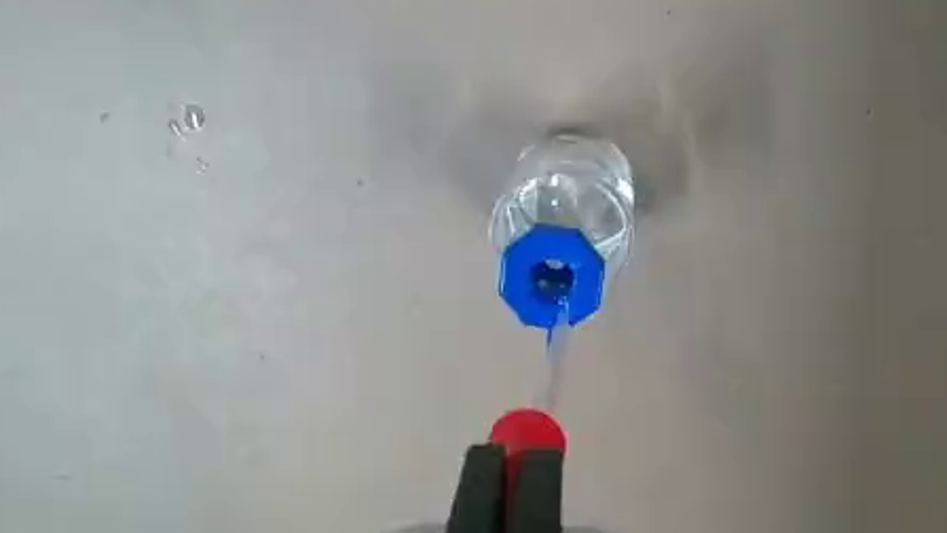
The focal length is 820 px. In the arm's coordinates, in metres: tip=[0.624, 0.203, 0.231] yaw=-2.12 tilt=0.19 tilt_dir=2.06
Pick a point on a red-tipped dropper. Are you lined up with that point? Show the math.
Red-tipped dropper: at (525, 432)
Spot straight below the gripper: (572, 267)
Gap right in the image ≈ 0.001 m
Gap up in the image ≈ 0.011 m (measured parallel to the ground, though from here the point appears below the landing spot)
Image right, in the arm's axes = (cos(yaw), sin(yaw)) = (cos(-2.12), sin(-2.12)) = (-0.522, -0.853)
Image up, in the arm's axes = (-sin(yaw), cos(yaw)) = (0.853, -0.522)
Move = gap right * image right + gap up * image up = 0.001 * (-0.522, -0.853) + 0.011 * (0.853, -0.522) = (0.009, -0.007) m
New position = tip + move = (0.624, 0.203) + (0.009, -0.007) = (0.633, 0.196) m
Length of the move = sqrt(0.009^2 + (-0.007)^2) = 0.011 m
Lined up (within 0.02 m)? 0.011 < 0.02, so yes
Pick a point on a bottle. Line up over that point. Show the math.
Bottle: at (561, 235)
Spot straight below the gripper: (572, 267)
Gap right in the image ≈ -0.004 m
Gap up in the image ≈ 0.010 m
Image right, in the arm's axes = (cos(yaw), sin(yaw)) = (cos(-2.12), sin(-2.12)) = (-0.522, -0.853)
Image up, in the arm's axes = (-sin(yaw), cos(yaw)) = (0.853, -0.522)
Move = gap right * image right + gap up * image up = -0.004 * (-0.522, -0.853) + 0.010 * (0.853, -0.522) = (0.011, -0.002) m
New position = tip + move = (0.624, 0.203) + (0.011, -0.002) = (0.635, 0.201) m
Length of the move = sqrt(0.011^2 + (-0.002)^2) = 0.011 m
Lined up before the move (within 0.02 m)? 0.011 < 0.02, so yes
